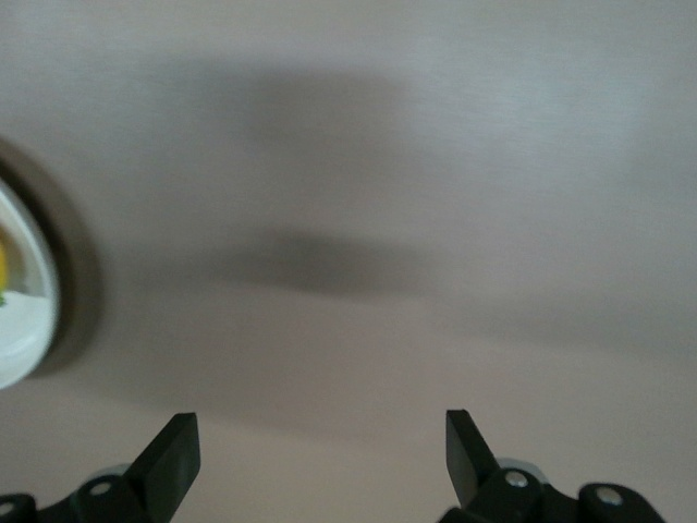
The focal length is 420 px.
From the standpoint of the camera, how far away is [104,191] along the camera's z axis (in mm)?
268

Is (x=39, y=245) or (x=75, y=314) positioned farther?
(x=75, y=314)

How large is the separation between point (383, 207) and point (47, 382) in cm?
30.3

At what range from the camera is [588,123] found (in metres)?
0.22

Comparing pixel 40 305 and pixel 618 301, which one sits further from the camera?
pixel 40 305

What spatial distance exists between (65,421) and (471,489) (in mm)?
359

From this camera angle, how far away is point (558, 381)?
0.907 feet

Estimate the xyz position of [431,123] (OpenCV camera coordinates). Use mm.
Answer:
(44, -77, 231)

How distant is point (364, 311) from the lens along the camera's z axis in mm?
276

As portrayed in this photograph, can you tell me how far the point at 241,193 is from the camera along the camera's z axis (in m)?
0.26

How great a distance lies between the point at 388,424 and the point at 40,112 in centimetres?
30.5

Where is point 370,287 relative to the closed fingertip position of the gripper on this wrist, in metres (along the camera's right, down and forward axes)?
(0.023, -0.045, 0.105)

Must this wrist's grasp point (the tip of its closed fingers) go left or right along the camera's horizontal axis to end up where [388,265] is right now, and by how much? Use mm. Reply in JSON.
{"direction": "right", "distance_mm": 34}

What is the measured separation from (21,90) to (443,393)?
0.33 m

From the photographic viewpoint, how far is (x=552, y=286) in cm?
25.4

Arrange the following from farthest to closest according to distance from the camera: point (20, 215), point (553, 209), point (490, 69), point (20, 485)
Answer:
point (20, 485) > point (20, 215) > point (553, 209) > point (490, 69)

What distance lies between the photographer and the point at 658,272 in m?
0.24

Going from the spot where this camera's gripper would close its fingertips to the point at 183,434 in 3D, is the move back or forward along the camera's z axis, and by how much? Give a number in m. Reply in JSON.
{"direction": "back", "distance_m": 0.029}

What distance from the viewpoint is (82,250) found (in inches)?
11.23

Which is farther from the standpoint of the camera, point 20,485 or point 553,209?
point 20,485

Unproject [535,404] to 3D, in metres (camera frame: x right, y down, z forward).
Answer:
(0.125, 0.096, 0.284)

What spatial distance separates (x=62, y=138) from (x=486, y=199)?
0.26 meters

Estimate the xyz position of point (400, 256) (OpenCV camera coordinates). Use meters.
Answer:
(0.030, -0.004, 0.260)

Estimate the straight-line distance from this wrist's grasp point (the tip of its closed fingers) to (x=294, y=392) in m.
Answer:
0.15

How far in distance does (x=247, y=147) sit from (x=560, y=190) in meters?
0.18

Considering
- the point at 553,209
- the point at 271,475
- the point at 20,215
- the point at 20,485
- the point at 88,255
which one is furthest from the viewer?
the point at 20,485

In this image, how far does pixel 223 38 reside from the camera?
22.8cm
